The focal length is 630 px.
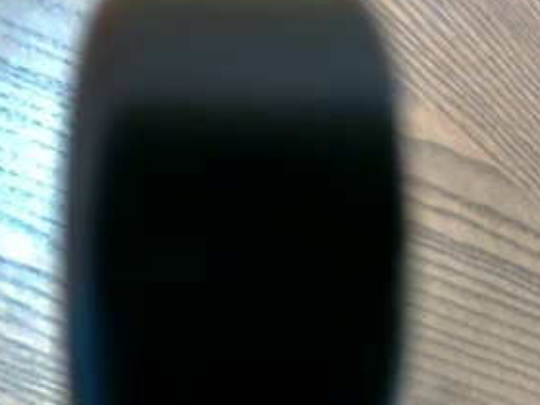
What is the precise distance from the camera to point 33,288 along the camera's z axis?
0.191m

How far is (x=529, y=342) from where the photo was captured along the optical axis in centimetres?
35.5

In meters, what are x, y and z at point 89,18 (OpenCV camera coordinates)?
(-0.056, -0.057, 0.196)

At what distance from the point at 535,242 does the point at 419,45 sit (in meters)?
0.134

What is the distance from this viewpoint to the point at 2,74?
0.596ft

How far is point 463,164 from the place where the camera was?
307 millimetres

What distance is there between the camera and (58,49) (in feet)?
0.627

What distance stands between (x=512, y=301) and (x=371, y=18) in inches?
6.76

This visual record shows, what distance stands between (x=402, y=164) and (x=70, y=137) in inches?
5.83

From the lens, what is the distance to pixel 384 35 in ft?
0.885

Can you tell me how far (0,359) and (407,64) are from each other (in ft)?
0.659

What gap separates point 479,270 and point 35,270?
22.1cm

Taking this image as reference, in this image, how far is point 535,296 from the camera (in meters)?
0.353

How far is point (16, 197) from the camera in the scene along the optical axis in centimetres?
18.6

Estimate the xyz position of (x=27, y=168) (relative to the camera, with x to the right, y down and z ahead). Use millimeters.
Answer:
(-74, -10, 187)

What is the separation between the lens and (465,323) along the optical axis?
32.0 cm

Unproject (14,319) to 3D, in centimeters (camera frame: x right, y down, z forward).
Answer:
(-8.0, 3.6, 18.7)
